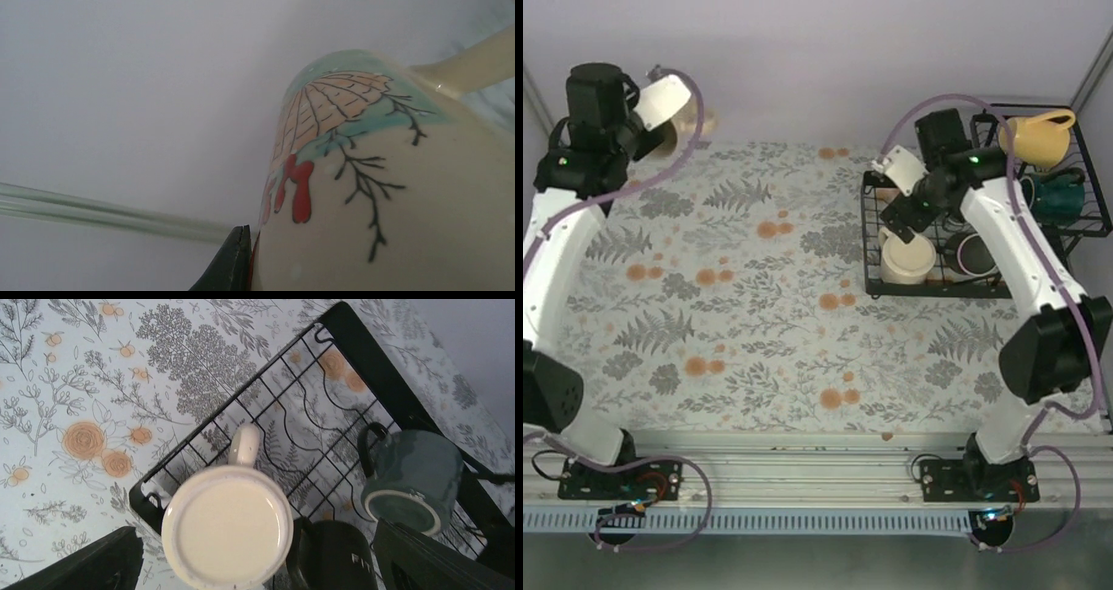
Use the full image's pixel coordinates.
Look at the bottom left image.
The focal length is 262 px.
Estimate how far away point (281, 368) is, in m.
0.324
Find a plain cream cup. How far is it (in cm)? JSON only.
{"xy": [227, 522], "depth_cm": 19.9}
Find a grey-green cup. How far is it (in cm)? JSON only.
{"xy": [413, 478], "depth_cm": 25.1}
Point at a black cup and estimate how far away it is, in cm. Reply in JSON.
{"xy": [331, 557], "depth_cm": 24.9}
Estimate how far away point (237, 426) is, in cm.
31.1
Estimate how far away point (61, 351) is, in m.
0.266
